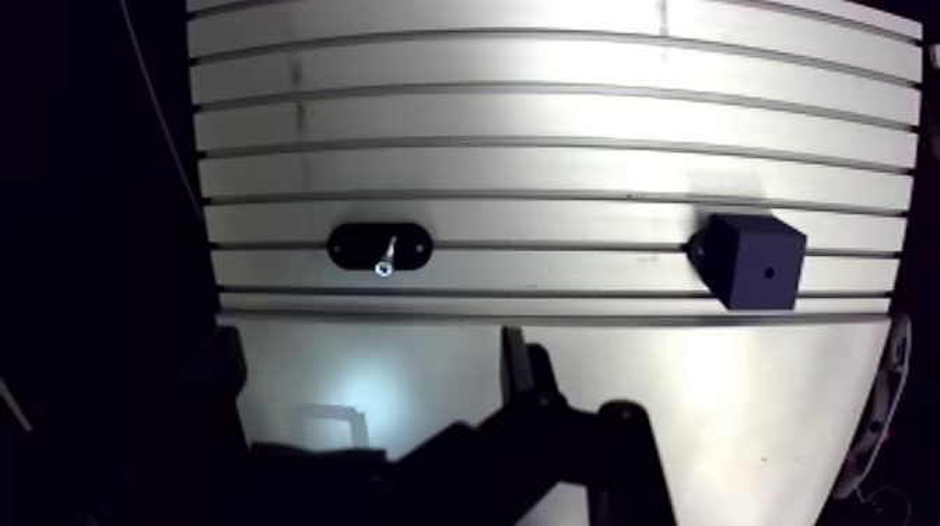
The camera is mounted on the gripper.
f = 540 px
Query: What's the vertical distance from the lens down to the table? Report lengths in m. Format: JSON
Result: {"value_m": 0.496}
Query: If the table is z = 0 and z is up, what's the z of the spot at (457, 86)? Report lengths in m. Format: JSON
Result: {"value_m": 0.000}
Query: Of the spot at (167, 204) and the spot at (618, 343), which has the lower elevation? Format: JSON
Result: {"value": "spot at (618, 343)"}
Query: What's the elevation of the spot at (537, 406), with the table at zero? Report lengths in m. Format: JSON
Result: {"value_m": 0.390}
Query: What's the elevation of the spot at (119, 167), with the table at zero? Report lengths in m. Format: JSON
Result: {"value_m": 0.059}
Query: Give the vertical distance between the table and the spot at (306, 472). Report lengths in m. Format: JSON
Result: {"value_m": 0.418}
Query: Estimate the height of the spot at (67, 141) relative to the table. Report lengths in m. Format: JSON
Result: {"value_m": 0.106}
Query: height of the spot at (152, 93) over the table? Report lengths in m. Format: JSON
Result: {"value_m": 0.017}
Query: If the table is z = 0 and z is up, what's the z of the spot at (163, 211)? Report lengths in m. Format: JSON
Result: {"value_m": 0.027}
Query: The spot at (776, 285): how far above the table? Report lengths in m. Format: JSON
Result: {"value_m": 0.066}
